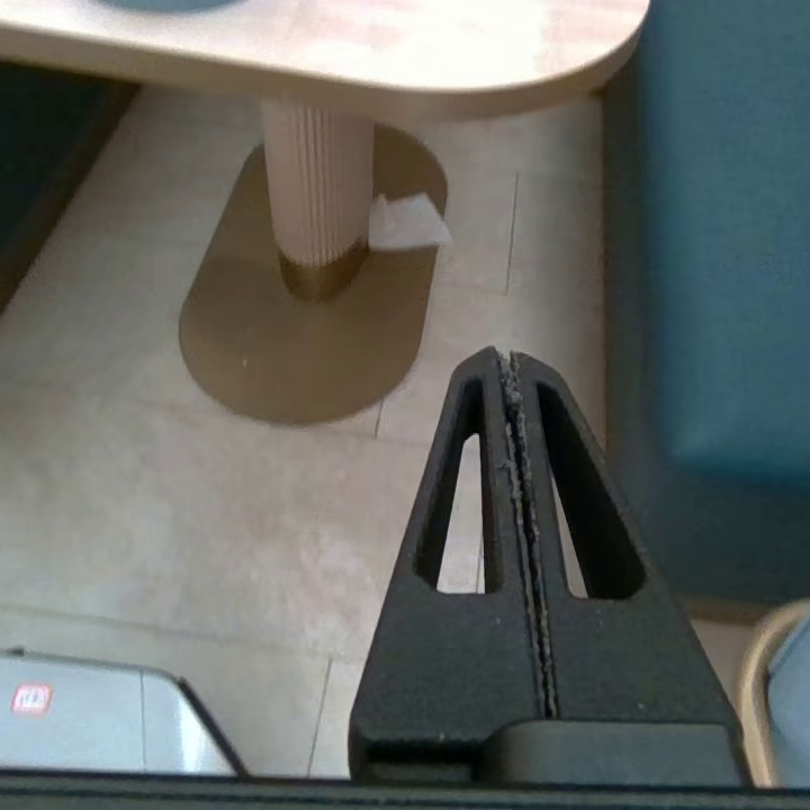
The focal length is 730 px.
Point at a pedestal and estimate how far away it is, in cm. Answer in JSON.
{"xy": [316, 192], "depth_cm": 104.4}
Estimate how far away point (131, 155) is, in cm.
136.5
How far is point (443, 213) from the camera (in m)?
1.352
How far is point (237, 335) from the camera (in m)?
1.162
